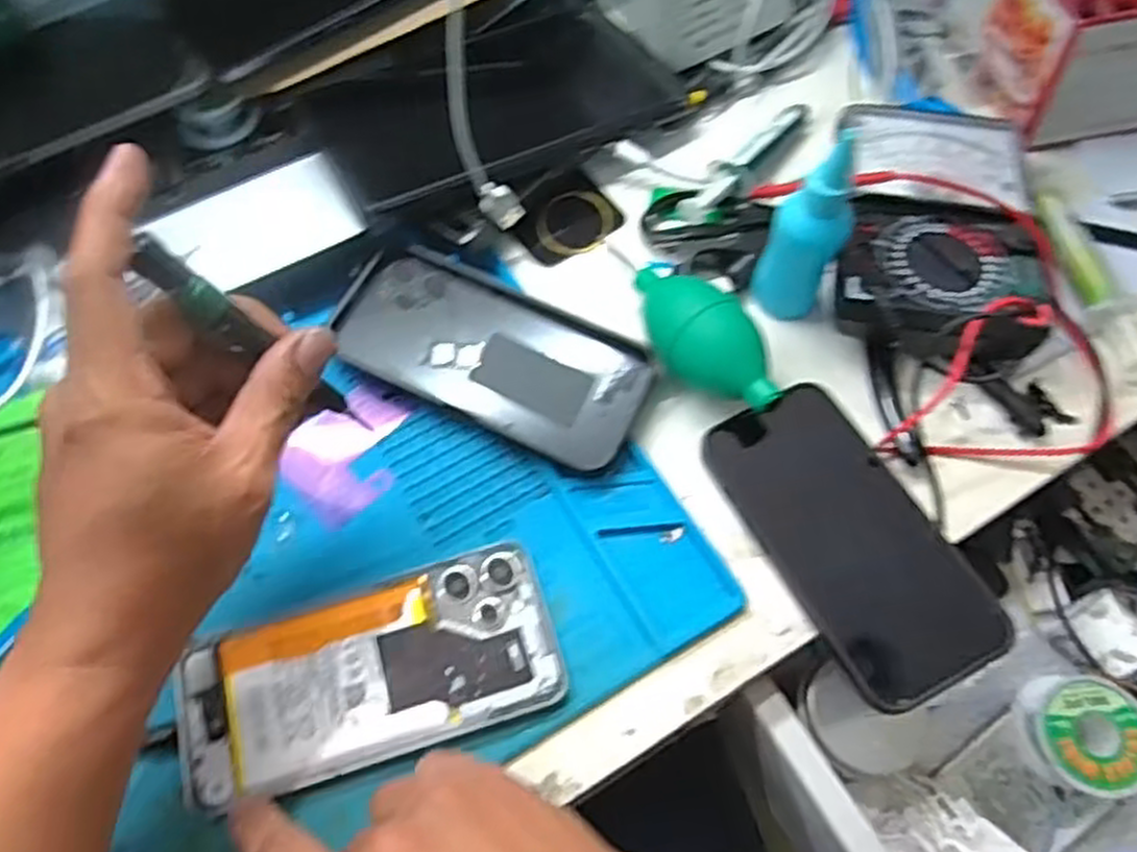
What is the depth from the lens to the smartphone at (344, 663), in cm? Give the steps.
Edges: (177, 743), (550, 618)
Physical span parallel to the image plane ≈ 17.7 cm
Span in the image = √((550 − 177)² + (743 − 618)²) = 393 px
Focal length ≈ 820 px
Distance = focal length × physical span / span in the image = 820 × 17.7 / 393 = 36.9 cm
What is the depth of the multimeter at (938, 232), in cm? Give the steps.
Edges: (975, 115), (975, 371)
Physical span parallel to the image plane ≈ 14.1 cm
Span in the image = 371 − 115 = 256 px
Distance = focal length × physical span / span in the image = 820 × 14.1 / 256 = 45.2 cm
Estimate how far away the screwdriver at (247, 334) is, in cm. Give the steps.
Edges: (134, 239), (356, 418)
Physical span parallel to the image plane ≈ 11.4 cm
Span in the image = √((356 − 134)² + (418 − 239)²) = 285 px
Distance = focal length × physical span / span in the image = 820 × 11.4 / 285 = 32.8 cm
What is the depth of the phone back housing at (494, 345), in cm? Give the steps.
Edges: (350, 286), (635, 421)
Physical span parallel to the image plane ≈ 17.2 cm
Span in the image = √((635 − 350)² + (421 − 286)²) = 315 px
Distance = focal length × physical span / span in the image = 820 × 17.2 / 315 = 44.8 cm
